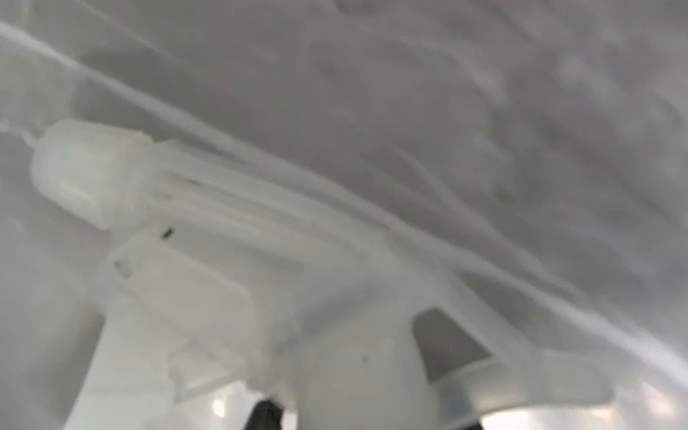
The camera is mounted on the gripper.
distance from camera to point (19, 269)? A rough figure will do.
In camera coordinates, point (19, 269) has a depth of 4 in.
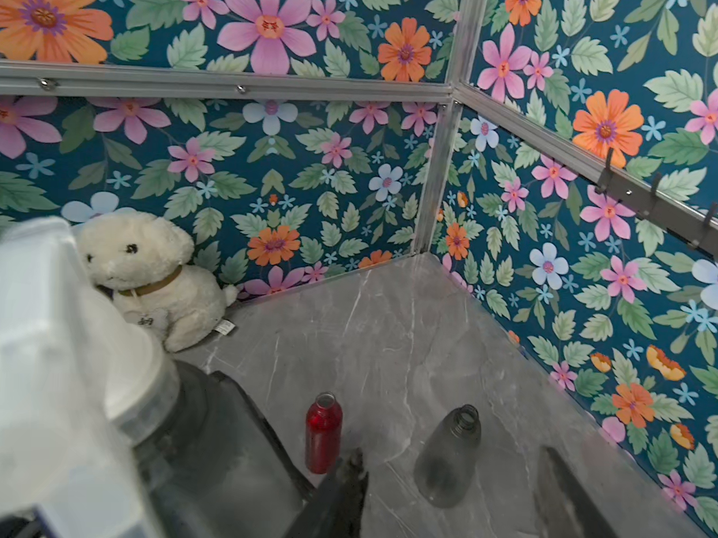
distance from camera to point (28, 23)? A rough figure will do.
In camera coordinates, point (28, 23) has a depth of 20 in.
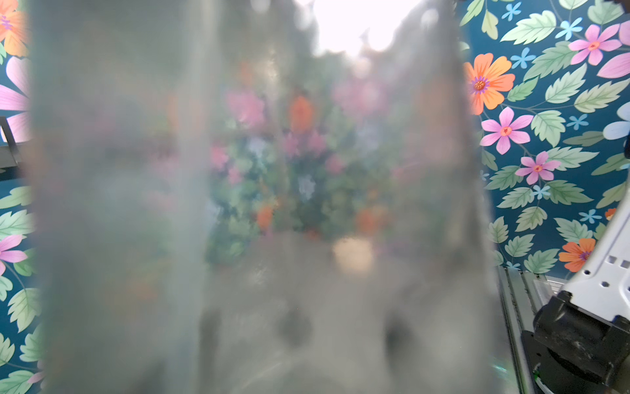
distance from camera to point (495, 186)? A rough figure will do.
In camera coordinates, point (495, 186) has a depth of 21 in.
